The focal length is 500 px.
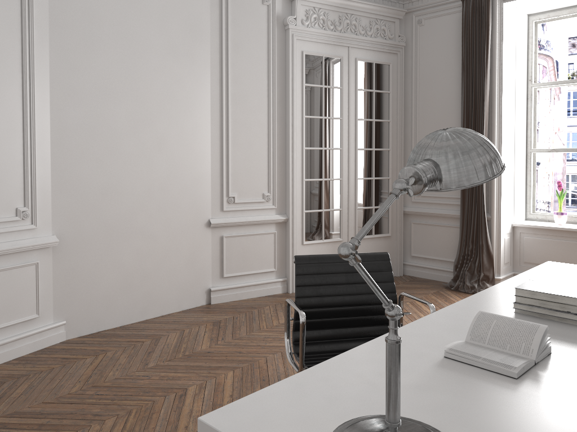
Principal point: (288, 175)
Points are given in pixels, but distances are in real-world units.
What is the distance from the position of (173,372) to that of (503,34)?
14.7 ft

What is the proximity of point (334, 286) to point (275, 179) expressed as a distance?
2.84 metres

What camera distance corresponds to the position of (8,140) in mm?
3417

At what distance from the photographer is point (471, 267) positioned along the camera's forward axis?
5.25 meters

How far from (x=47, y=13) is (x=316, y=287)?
290cm

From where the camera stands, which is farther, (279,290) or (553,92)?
(553,92)

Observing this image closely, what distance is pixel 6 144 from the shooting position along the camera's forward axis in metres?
3.41

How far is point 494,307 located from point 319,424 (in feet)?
4.04

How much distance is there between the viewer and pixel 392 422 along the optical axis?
1018 millimetres

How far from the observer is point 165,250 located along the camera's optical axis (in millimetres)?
4420

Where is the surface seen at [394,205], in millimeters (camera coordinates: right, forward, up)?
(1245, 5871, -354)

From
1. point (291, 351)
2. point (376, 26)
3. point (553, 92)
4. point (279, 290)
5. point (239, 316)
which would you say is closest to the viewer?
point (291, 351)

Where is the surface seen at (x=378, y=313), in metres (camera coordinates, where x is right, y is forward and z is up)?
(0.43, 2.35, -0.65)

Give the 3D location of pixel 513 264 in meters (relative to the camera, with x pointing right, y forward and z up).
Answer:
(2.47, 5.47, -0.98)

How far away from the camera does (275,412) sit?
1223mm

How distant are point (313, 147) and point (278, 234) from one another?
99 centimetres

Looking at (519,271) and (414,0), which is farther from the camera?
(414,0)

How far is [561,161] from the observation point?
7.92 m

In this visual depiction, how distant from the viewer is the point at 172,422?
8.55ft

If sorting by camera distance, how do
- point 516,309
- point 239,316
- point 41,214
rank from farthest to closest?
point 239,316 → point 41,214 → point 516,309

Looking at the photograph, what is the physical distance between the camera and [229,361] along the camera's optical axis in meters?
3.39

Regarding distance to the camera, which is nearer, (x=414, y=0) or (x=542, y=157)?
(x=414, y=0)

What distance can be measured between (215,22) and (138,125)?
130cm
